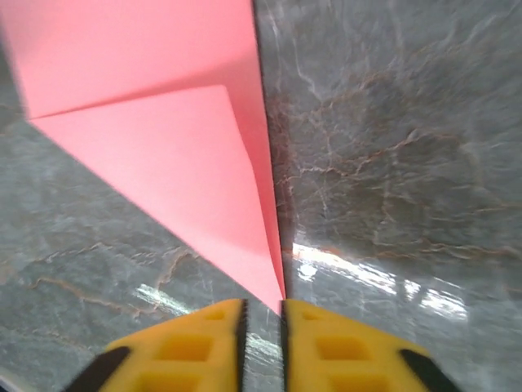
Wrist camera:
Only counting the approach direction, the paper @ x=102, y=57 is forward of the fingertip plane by 8 centimeters.
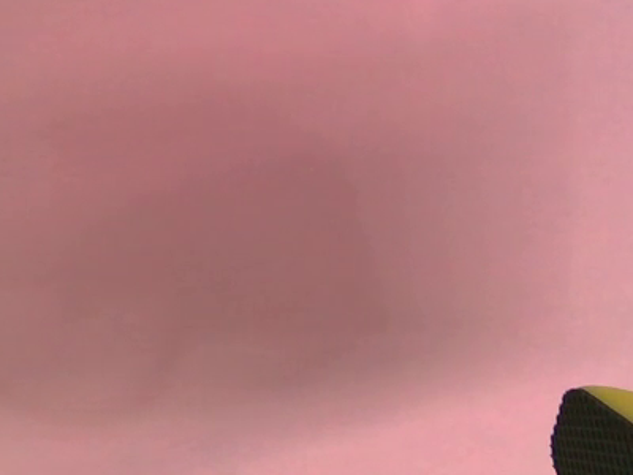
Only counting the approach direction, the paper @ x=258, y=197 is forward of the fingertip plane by 5 centimeters.
